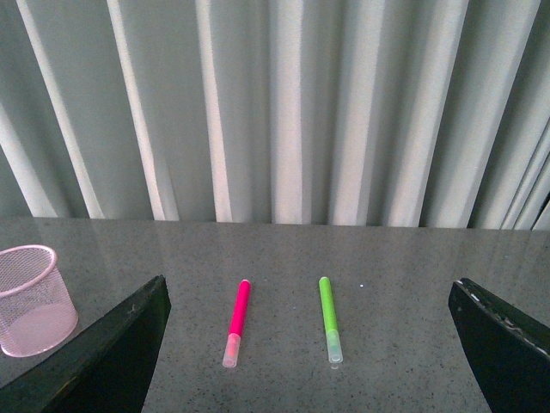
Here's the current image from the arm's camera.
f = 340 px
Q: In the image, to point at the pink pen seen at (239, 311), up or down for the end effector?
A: down
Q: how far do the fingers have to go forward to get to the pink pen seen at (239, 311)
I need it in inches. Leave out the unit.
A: 9
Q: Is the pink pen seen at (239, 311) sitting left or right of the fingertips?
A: left
